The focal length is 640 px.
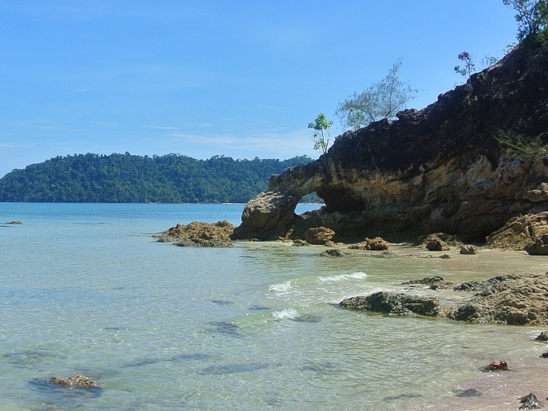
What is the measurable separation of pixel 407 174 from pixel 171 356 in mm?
24457

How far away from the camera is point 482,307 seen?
12.1m

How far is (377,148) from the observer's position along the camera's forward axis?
33289mm

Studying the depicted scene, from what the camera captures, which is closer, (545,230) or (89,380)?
(89,380)

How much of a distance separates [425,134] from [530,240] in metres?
8.78

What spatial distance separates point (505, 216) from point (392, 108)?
62.2 feet

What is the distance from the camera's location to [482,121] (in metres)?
30.6

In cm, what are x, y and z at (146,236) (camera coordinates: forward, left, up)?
(4177, 845, -202)

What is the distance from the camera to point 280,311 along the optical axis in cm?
1331

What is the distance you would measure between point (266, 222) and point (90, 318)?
965 inches

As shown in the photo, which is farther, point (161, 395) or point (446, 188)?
point (446, 188)

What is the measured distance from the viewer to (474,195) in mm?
29468

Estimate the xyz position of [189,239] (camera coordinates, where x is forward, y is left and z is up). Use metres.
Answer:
(35.94, 4.80, -1.90)

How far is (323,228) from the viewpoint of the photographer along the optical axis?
110 ft

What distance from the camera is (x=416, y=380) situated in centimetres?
825

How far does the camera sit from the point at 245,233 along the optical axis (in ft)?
122

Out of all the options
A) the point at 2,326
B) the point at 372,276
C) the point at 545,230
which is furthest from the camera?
the point at 545,230

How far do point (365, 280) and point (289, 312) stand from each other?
17.8ft

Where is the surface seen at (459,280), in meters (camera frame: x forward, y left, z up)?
(16.88, -4.70, -1.89)

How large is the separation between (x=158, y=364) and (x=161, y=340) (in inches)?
62.0

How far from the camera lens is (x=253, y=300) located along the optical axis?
15.0 m

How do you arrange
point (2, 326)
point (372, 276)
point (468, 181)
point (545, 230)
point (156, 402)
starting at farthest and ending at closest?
point (468, 181)
point (545, 230)
point (372, 276)
point (2, 326)
point (156, 402)

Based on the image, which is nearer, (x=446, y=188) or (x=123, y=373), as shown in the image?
(x=123, y=373)
